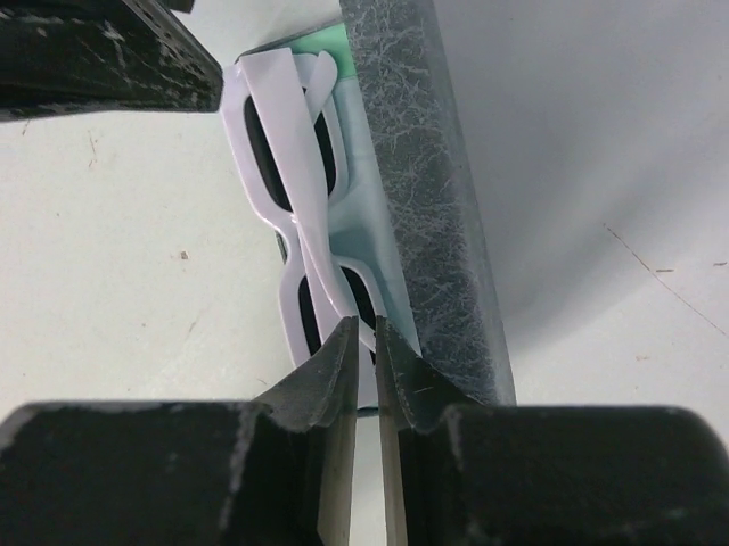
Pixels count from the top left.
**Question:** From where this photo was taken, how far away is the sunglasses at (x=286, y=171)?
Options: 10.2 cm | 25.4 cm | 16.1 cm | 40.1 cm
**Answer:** 16.1 cm

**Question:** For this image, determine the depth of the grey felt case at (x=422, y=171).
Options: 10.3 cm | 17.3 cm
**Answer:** 10.3 cm

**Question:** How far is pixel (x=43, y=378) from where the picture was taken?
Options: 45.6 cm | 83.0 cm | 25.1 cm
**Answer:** 25.1 cm

